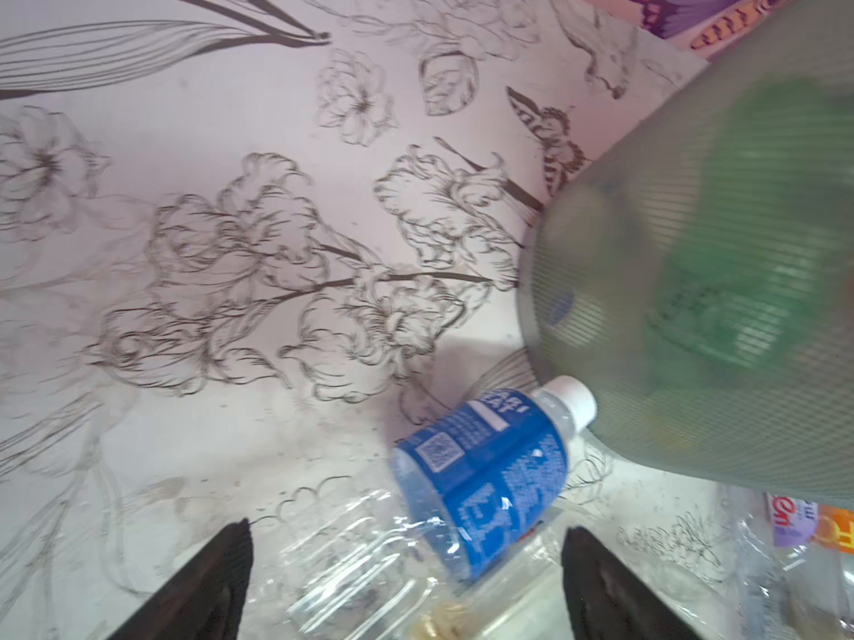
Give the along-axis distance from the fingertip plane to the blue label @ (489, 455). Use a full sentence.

The approach depth from the fingertips to the blue label @ (489, 455) is about 0.070 m.

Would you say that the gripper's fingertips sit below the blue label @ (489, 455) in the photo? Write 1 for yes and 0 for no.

1.

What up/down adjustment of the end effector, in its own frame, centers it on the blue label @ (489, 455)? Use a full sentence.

The up/down move of the end effector in its own frame that lines it up with the blue label @ (489, 455) is 0.038 m down.

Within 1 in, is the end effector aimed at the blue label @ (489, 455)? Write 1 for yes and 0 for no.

0

